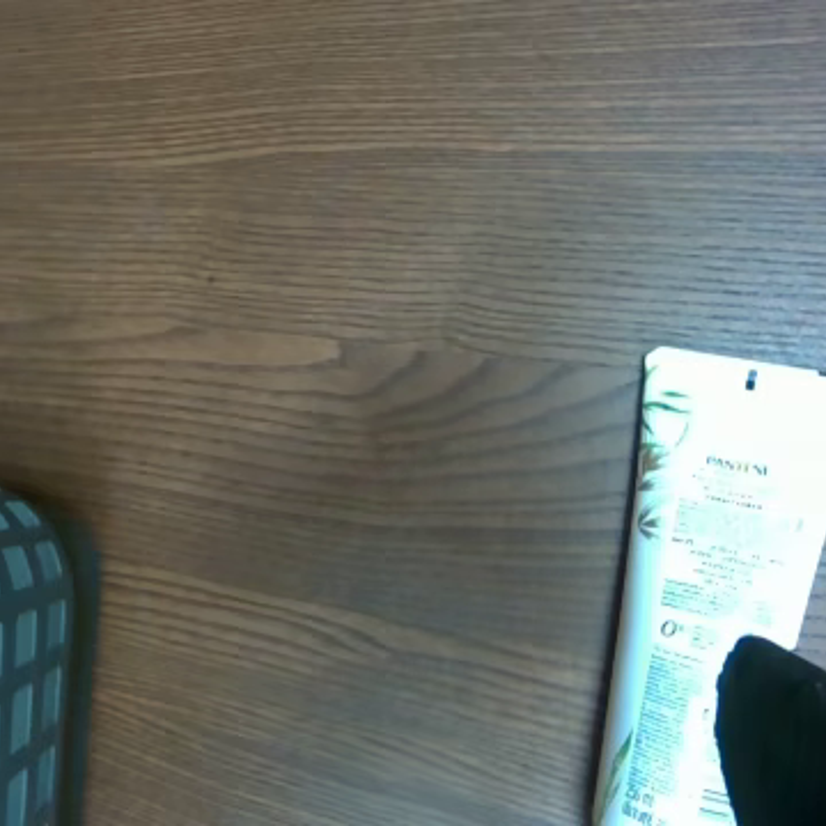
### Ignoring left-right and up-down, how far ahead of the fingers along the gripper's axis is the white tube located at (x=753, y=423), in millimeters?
179

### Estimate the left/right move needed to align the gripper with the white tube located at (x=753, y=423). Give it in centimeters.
16.6 to the right

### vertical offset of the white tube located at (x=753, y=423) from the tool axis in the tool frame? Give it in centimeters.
5.3 down

